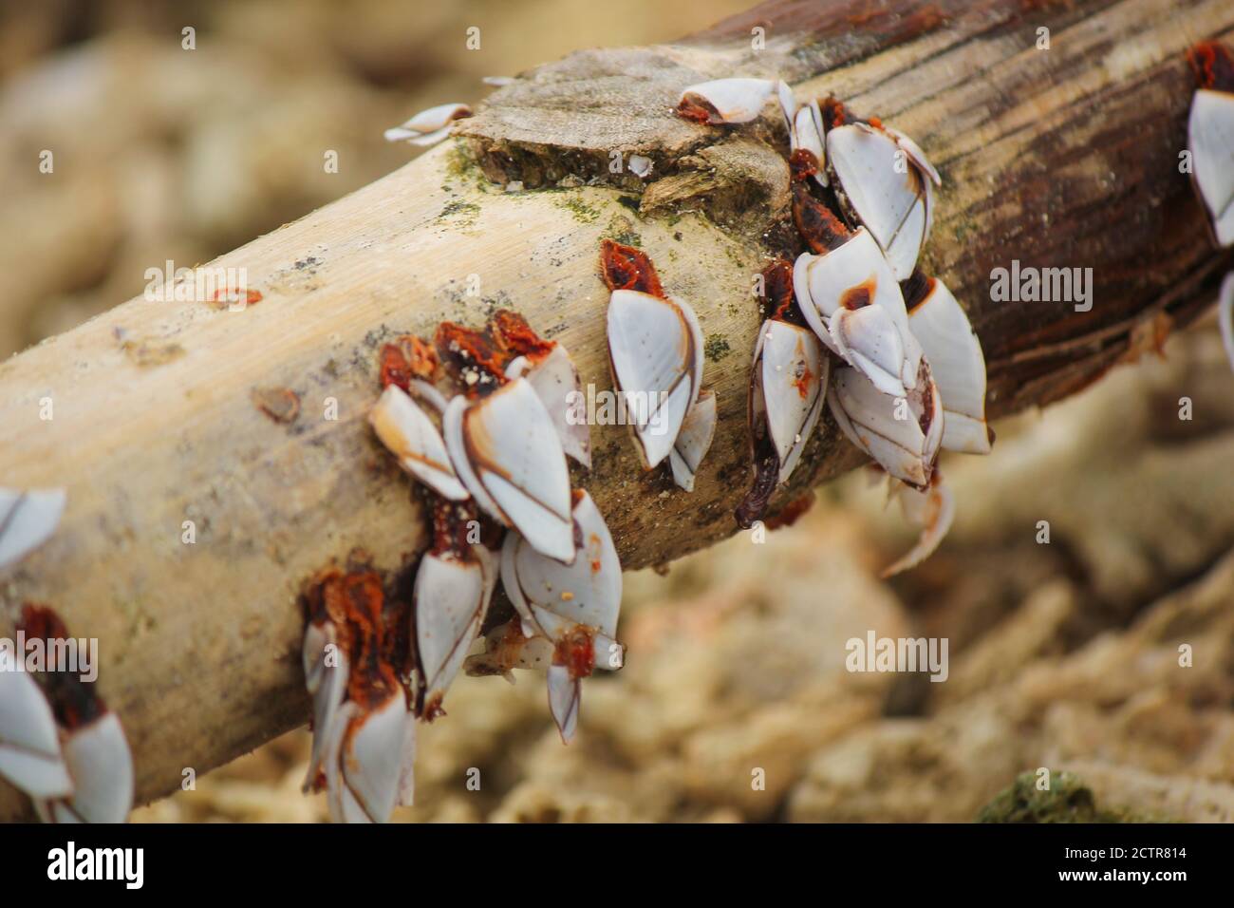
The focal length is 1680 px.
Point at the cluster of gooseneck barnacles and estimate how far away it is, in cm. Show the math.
Location: (480, 540)
Edge pixels: (373, 818), (539, 340)
Apparent size = √((539 - 373)² + (818 - 340)²) = 506 px
True size ≈ 7.8 cm
Depth = focal length × true size / apparent size = 1680 × 7.8 / 506 = 25.9 cm
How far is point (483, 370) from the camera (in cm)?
26.3
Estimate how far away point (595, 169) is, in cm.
28.9
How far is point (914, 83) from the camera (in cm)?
31.4
